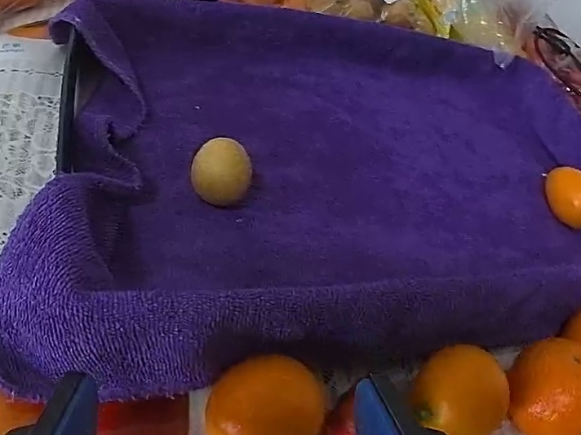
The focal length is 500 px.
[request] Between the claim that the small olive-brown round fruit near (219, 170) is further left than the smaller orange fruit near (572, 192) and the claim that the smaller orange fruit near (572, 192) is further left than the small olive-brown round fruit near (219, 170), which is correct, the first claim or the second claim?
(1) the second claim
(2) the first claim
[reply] 2
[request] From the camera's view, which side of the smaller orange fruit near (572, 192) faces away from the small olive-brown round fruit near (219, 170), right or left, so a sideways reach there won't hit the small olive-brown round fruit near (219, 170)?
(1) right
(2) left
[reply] 1
